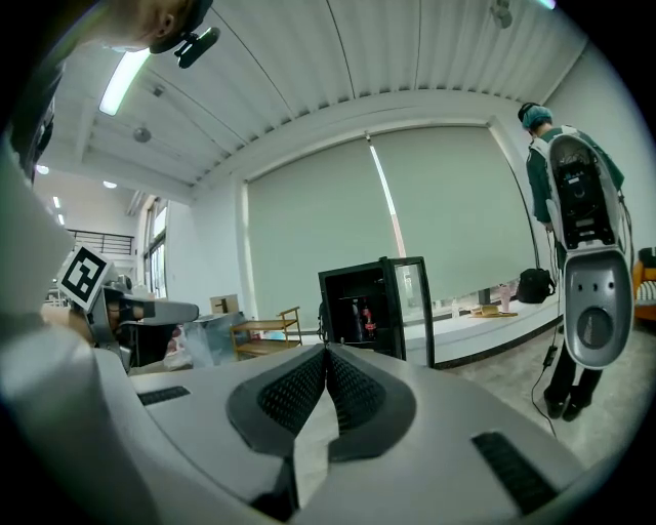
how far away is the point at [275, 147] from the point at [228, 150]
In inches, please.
About 29.0 in.
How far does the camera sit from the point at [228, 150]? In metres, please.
Approximately 1.640 m.
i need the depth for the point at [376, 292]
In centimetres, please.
Somewhere near 95.9 cm.
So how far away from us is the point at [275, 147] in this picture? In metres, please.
That's 1.629 m.
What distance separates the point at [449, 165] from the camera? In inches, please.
Estimated at 50.0 in.
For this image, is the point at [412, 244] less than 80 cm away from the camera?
No
